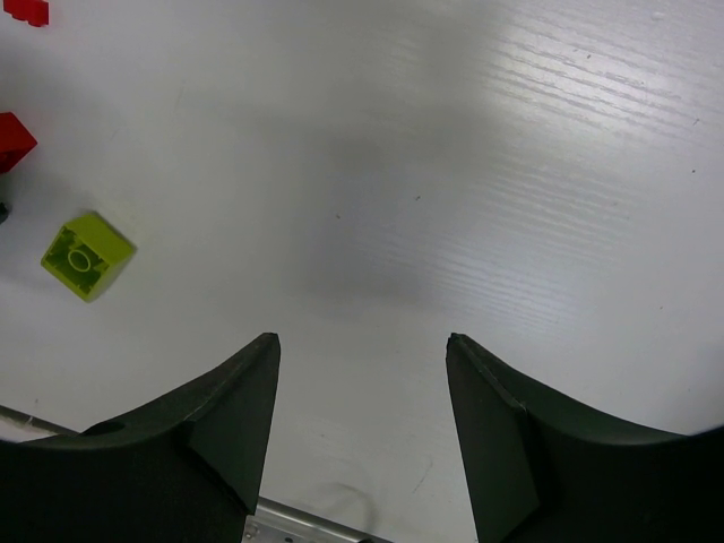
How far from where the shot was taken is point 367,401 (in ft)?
0.907

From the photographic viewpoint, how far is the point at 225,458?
0.304 feet

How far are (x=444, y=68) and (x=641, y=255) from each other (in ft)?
0.413

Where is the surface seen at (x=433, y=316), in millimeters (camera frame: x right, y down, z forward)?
(34, 21, 242)

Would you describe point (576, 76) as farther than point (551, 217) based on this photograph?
No

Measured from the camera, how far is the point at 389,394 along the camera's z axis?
271 mm

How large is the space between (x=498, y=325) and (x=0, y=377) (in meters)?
0.359

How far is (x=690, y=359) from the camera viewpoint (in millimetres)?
227

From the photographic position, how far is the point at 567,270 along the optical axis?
0.217 m

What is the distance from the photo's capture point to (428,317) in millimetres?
243

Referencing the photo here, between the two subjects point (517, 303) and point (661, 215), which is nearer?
point (661, 215)

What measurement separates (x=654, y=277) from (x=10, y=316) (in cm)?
39.1

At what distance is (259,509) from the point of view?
0.340 metres

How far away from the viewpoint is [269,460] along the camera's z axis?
0.318 m

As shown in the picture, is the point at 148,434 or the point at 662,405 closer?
the point at 148,434

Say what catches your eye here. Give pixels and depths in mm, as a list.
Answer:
- lime lego [87,256]: 239 mm

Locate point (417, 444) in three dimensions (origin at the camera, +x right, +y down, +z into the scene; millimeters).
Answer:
(31, 107, 285)

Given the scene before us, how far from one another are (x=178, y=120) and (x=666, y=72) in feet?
0.712
